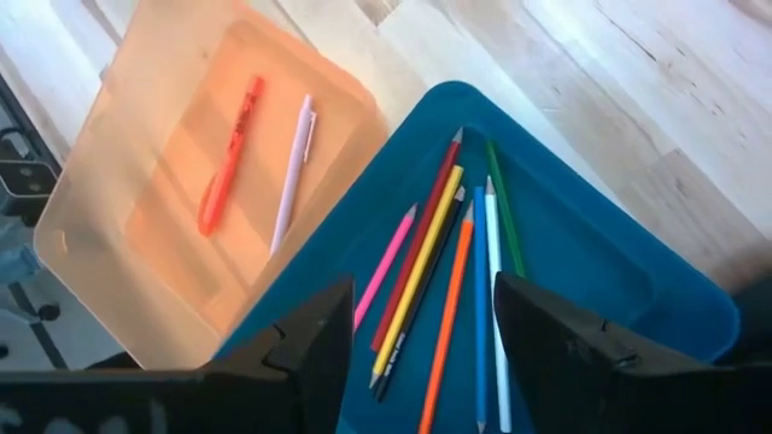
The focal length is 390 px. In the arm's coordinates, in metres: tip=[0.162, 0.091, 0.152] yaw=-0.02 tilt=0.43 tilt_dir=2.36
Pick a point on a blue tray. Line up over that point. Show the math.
Blue tray: at (598, 261)
Going straight down, the gripper lands at: (476, 231)
Error right in the image ~ 0.076 m
Error up in the image ~ -0.016 m
Image right, in the arm's axes = (cos(yaw), sin(yaw)) = (cos(-0.02), sin(-0.02)) = (1.000, -0.020)
Image up, in the arm's axes = (-sin(yaw), cos(yaw)) = (0.020, 1.000)
Move = error right * image right + error up * image up = 0.076 * (1.000, -0.020) + (-0.016) * (0.020, 1.000) = (0.076, -0.018) m
Target = tip + move = (0.162, 0.091) + (0.076, -0.018) = (0.238, 0.073) m
Length of the move = sqrt(0.076**2 + (-0.018)**2) = 0.078 m
Lined up already (within 0.02 m)? 0.078 >= 0.02, so no
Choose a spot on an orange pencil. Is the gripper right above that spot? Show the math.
Orange pencil: at (460, 263)
Going straight down, the gripper lands at: (476, 231)
Error right in the image ~ -0.011 m
Error up in the image ~ -0.022 m
Image right, in the arm's axes = (cos(yaw), sin(yaw)) = (cos(-0.02), sin(-0.02)) = (1.000, -0.020)
Image up, in the arm's axes = (-sin(yaw), cos(yaw)) = (0.020, 1.000)
Move = error right * image right + error up * image up = -0.011 * (1.000, -0.020) + (-0.022) * (0.020, 1.000) = (-0.011, -0.022) m
Target = tip + move = (0.162, 0.091) + (-0.011, -0.022) = (0.151, 0.069) m
Length of the move = sqrt((-0.011)**2 + (-0.022)**2) = 0.025 m
Lined up (within 0.02 m)? 0.025 >= 0.02, so no
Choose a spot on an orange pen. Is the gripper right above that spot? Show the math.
Orange pen: at (215, 193)
Going straight down, the gripper lands at: (476, 231)
Error right in the image ~ -0.216 m
Error up in the image ~ 0.024 m
Image right, in the arm's axes = (cos(yaw), sin(yaw)) = (cos(-0.02), sin(-0.02)) = (1.000, -0.020)
Image up, in the arm's axes = (-sin(yaw), cos(yaw)) = (0.020, 1.000)
Move = error right * image right + error up * image up = -0.216 * (1.000, -0.020) + 0.024 * (0.020, 1.000) = (-0.216, 0.028) m
Target = tip + move = (0.162, 0.091) + (-0.216, 0.028) = (-0.054, 0.119) m
Length of the move = sqrt((-0.216)**2 + 0.028**2) = 0.218 m
Lined up (within 0.02 m)? 0.218 >= 0.02, so no
